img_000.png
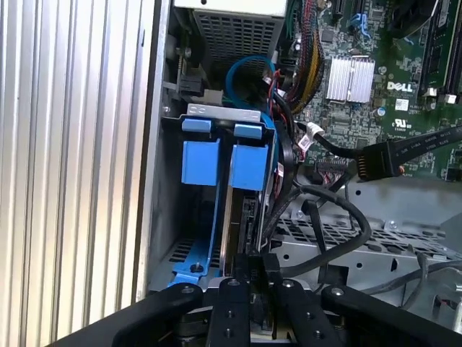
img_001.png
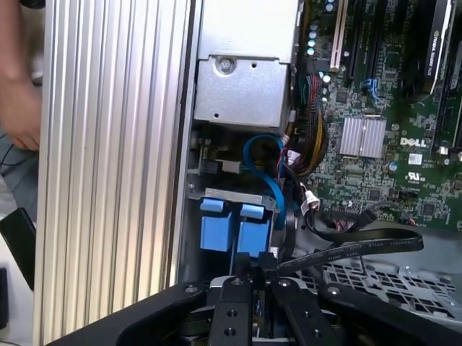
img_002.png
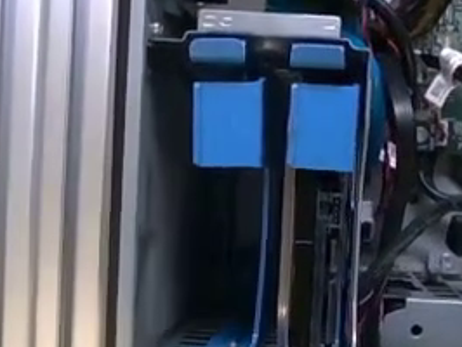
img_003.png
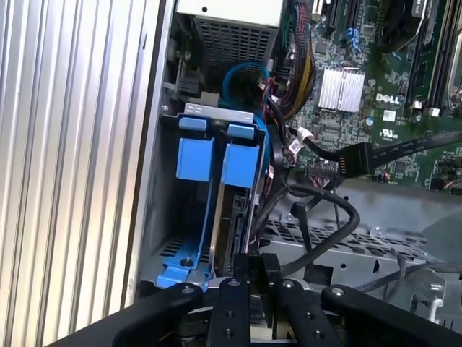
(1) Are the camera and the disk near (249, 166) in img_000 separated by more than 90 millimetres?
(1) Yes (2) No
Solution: (1) Yes
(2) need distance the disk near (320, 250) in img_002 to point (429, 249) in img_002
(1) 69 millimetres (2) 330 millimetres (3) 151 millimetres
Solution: (3) 151 millimetres
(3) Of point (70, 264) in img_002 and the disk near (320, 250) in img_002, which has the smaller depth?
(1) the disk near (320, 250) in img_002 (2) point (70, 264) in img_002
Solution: (1) the disk near (320, 250) in img_002
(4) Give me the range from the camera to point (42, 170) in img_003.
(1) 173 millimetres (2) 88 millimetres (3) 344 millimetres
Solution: (3) 344 millimetres
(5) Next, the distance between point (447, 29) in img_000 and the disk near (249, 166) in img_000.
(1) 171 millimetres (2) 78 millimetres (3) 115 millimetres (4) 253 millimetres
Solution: (4) 253 millimetres
